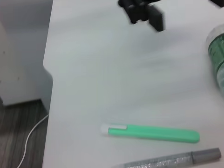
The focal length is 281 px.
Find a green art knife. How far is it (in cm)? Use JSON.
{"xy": [153, 133], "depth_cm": 36.3}
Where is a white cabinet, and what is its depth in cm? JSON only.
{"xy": [4, 54], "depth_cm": 137.7}
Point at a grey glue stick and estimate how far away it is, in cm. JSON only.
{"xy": [166, 163], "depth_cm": 32.8}
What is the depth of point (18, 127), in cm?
150.2
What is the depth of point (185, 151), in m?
0.346
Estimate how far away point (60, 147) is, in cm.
38.3
